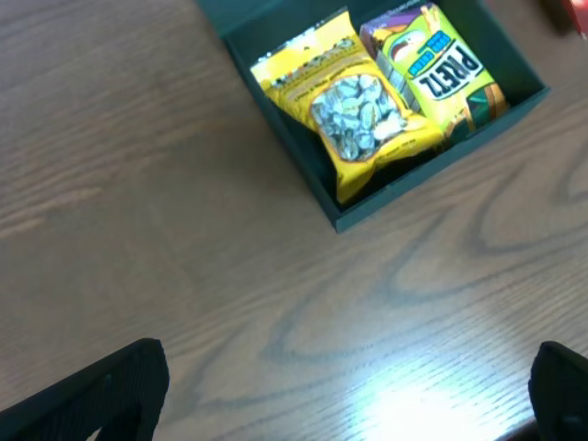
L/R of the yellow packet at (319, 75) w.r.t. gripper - left
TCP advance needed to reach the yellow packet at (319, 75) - 310 mm
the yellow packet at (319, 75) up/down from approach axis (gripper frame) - up 33 mm
